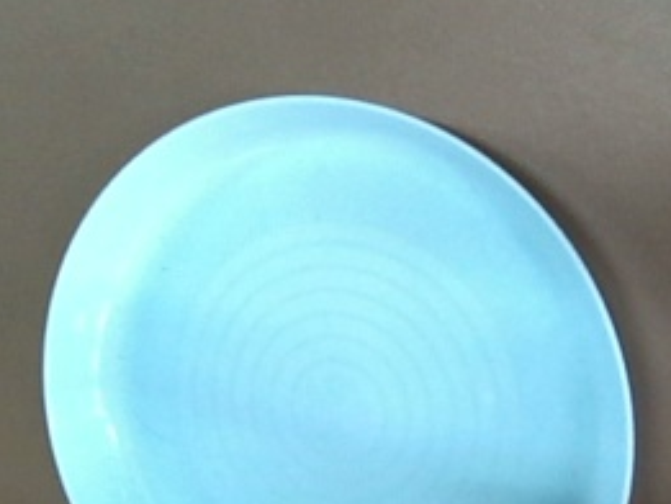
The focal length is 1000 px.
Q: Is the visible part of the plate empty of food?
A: Yes, there is no food on the part of the plate that can be seen.
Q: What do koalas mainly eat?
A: Koalas mainly eat eucalyptus leaves.
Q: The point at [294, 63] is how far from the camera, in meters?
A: About 0.296m
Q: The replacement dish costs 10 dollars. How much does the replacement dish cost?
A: 10 dollars
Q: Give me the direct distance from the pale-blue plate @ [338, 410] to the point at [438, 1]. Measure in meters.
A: About 0.121m
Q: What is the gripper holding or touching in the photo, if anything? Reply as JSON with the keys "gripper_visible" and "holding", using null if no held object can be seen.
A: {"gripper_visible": false, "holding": null}
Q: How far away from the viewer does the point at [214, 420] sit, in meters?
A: About 0.319m
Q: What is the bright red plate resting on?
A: The plate is pale blue rather than bright red, and it rests on a plain brownish-grey surface.
